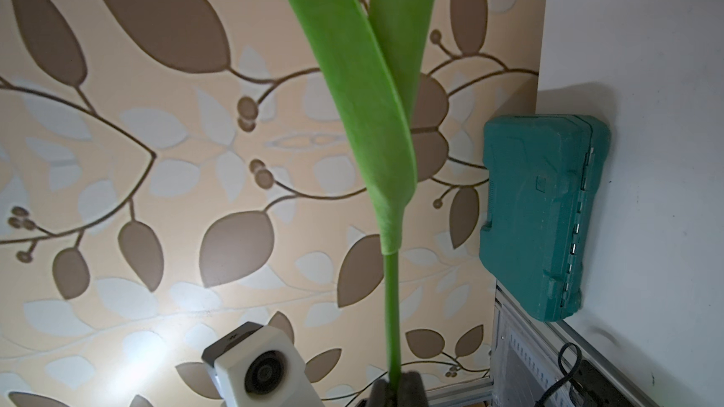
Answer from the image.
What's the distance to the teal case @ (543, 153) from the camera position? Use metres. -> The camera is 0.323 m from the teal case @ (543, 153).
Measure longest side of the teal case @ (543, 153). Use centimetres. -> My estimate is 23.8 cm.
